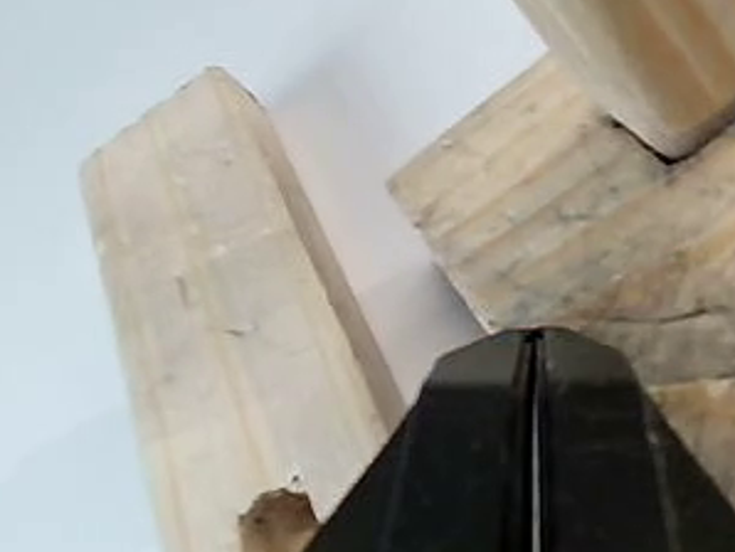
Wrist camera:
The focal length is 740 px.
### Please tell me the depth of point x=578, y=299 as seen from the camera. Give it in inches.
4.1 inches

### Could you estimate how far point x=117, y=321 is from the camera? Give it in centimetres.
15.0 centimetres

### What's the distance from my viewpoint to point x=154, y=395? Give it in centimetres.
13.6 centimetres

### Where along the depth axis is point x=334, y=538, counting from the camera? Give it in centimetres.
6.5 centimetres

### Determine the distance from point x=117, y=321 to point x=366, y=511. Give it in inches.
3.8 inches

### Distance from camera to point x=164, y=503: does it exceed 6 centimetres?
Yes

